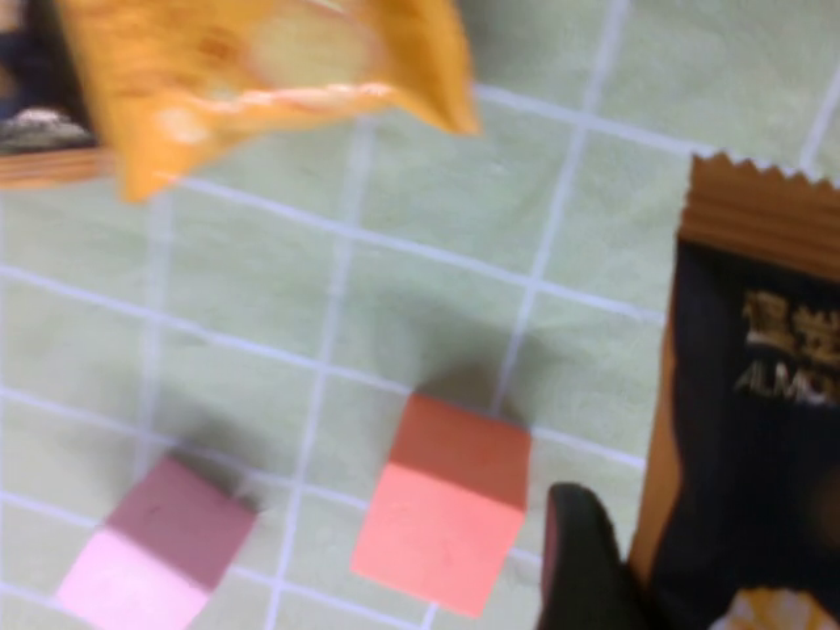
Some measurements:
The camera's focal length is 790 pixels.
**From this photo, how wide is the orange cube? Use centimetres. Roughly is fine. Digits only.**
3

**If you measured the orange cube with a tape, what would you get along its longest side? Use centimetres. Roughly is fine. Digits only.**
5

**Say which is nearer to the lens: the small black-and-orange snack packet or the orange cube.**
small black-and-orange snack packet

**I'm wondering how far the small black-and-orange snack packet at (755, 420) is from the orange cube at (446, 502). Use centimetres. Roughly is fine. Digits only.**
11

